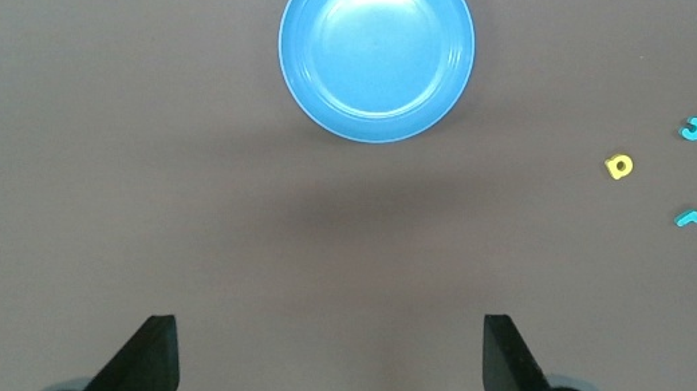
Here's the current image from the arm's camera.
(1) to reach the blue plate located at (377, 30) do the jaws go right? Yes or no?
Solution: Yes.
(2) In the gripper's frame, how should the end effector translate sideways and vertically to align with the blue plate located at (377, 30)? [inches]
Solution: Right: 0.9 in; up: 5.2 in.
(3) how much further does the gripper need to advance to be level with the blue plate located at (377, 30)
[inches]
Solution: 15.3 in.
